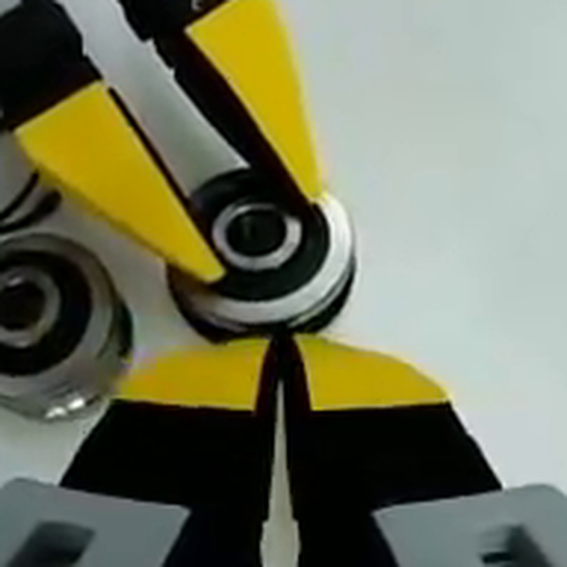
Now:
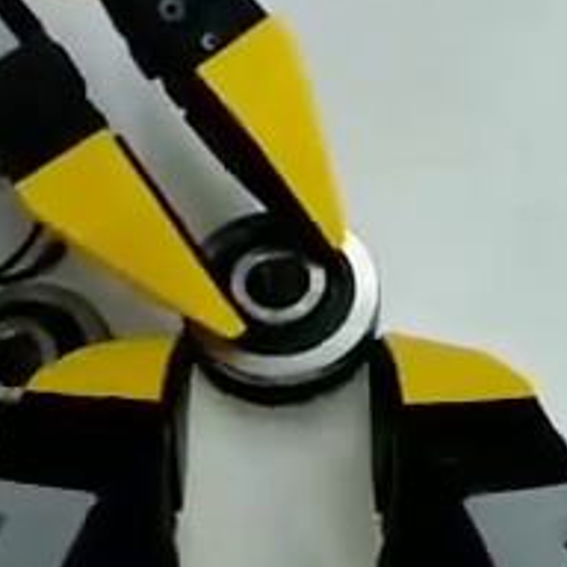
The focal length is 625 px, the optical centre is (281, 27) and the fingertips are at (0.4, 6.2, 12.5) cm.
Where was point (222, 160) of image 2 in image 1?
[209, 118]
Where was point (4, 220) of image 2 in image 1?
[2, 171]
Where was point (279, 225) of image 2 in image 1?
[260, 180]
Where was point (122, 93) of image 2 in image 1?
[117, 50]
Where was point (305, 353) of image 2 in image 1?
[279, 300]
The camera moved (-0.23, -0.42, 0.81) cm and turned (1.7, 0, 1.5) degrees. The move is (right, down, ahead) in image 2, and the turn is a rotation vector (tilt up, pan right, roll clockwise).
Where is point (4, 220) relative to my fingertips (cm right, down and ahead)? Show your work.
Match in image 1: (2, 171)
Lens distortion: too large to triangulate
Depth: about 16.1 cm
Right of the camera: about -8.0 cm
Down from the camera: about 5.5 cm
Offset = (right, down, depth) - fingertips = (-8.0, 5.5, 16.1) - (0.4, 6.2, 12.5) = (-8.4, -0.7, 3.6) cm
Would closing now pinch that exact spot? no
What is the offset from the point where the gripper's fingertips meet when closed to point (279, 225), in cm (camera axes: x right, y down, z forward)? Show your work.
Match in image 1: (260, 180)
Lens distortion: too large to triangulate
Depth: about 13.2 cm
Right of the camera = (x - centre x) * depth / focal length = (279 - 281) * 13.2 / 625 = 0.0 cm
Down from the camera = (y - centre y) * depth / focal length = (225 - 27) * 13.2 / 625 = 4.2 cm
Offset = (right, down, depth) - fingertips = (0.0, 4.2, 13.2) - (0.4, 6.2, 12.5) = (-0.4, -2.0, 0.7) cm
Would closing now pinch that exact spot? no
